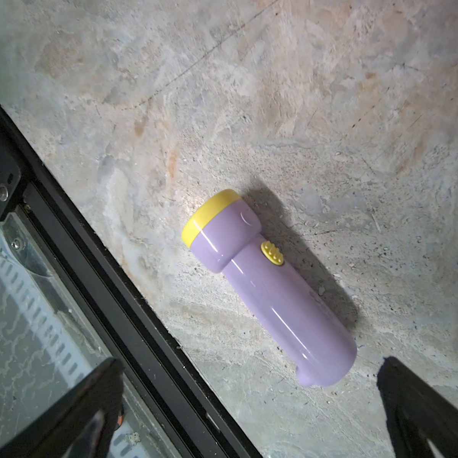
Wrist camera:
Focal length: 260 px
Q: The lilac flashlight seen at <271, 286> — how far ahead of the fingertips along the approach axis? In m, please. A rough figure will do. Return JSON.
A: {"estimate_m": 0.05}
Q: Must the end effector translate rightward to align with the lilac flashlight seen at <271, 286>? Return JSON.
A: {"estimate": true}
